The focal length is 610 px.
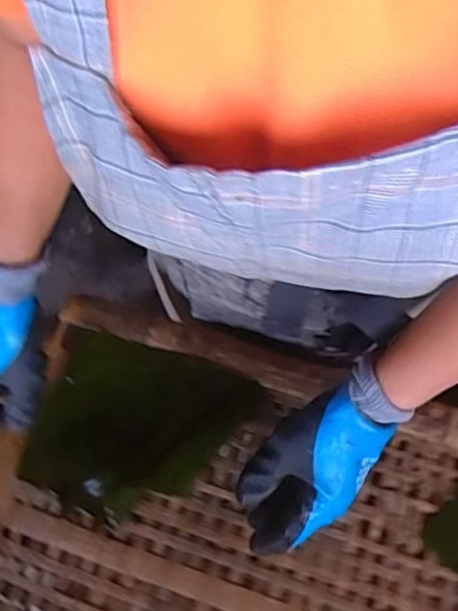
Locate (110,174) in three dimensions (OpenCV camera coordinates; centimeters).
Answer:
(-5.8, -6.4, 29.9)

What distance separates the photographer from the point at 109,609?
1.738ft

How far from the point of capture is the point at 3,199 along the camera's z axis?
45.5 cm

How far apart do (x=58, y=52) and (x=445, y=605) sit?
521 millimetres

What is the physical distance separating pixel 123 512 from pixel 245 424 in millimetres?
135

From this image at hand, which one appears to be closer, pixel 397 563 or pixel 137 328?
pixel 397 563

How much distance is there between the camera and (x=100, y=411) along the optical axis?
0.605m

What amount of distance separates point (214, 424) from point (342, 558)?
161 mm

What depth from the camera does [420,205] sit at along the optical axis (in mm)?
242

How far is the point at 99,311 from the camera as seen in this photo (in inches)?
25.14

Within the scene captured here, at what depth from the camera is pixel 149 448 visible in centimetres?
57.8

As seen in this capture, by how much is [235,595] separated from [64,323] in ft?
1.014

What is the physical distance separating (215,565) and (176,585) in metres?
0.037

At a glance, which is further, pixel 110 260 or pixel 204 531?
pixel 110 260

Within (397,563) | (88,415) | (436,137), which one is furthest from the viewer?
(88,415)

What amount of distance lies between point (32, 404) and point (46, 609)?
0.183 metres

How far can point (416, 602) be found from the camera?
20.79 inches

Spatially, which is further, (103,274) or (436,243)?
(103,274)

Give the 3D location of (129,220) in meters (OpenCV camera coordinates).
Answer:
(-0.052, -0.045, 0.321)

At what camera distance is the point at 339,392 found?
45.0 cm

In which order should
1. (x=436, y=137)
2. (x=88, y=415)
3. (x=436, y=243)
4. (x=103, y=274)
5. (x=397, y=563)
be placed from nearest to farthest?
(x=436, y=137) → (x=436, y=243) → (x=397, y=563) → (x=88, y=415) → (x=103, y=274)

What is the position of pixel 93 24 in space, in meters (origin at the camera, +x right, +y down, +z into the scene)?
(-0.054, -0.112, 0.239)

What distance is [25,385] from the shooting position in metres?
0.500
